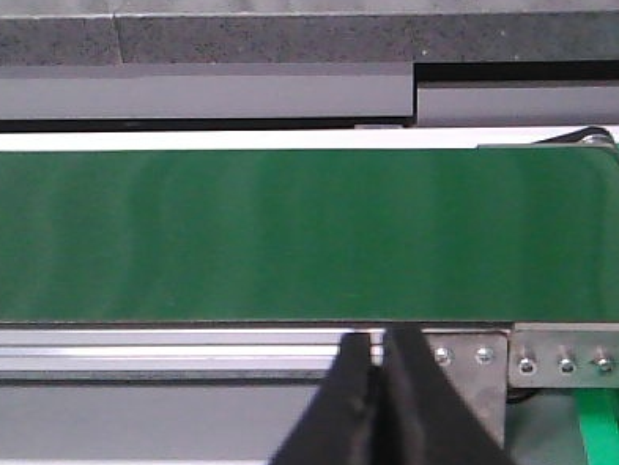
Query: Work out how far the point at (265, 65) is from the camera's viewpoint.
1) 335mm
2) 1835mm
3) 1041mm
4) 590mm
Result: 4)
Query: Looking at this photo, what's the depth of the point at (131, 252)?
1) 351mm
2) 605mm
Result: 1)
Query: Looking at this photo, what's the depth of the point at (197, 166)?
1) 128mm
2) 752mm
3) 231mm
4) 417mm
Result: 4)
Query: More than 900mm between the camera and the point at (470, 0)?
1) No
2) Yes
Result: 1)
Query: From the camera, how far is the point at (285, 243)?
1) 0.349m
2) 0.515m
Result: 1)
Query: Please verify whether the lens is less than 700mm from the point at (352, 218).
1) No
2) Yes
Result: 2)
